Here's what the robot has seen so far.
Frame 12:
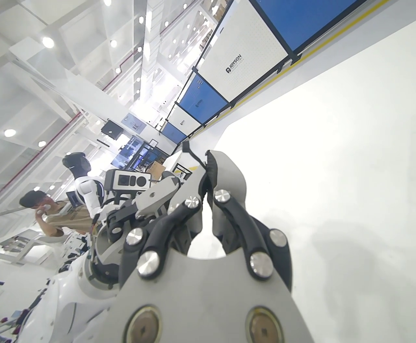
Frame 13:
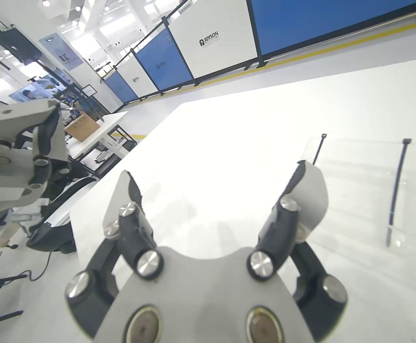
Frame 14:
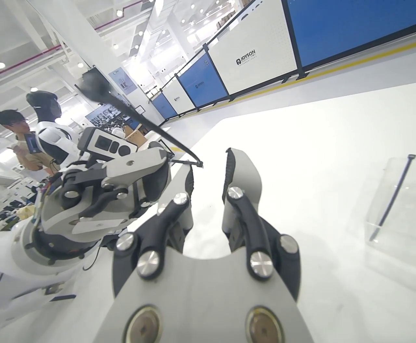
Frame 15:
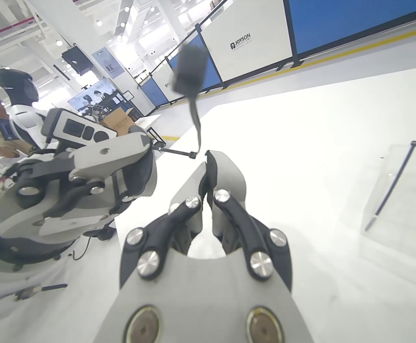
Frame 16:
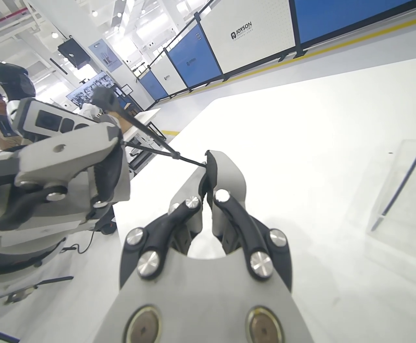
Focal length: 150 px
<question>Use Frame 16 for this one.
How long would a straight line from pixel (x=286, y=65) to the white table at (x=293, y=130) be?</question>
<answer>About 2.33 metres.</answer>
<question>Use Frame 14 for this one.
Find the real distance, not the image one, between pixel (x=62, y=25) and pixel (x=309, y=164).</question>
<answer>About 4.82 metres.</answer>
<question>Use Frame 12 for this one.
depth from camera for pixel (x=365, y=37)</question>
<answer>About 1.32 metres.</answer>
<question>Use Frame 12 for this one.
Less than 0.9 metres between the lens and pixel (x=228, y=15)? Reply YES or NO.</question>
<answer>NO.</answer>
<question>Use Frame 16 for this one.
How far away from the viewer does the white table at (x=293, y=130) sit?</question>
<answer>About 0.29 metres.</answer>
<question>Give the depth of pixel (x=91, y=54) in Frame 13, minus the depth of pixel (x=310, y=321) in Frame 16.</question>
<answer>4.04 metres.</answer>
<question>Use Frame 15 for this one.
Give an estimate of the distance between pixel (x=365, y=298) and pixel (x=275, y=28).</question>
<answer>About 2.74 metres.</answer>
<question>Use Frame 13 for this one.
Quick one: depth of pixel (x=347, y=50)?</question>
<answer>About 1.51 metres.</answer>
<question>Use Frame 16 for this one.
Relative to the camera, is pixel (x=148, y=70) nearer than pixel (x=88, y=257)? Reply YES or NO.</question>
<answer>NO.</answer>
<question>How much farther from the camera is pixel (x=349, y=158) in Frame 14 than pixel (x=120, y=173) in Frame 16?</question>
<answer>0.15 metres.</answer>
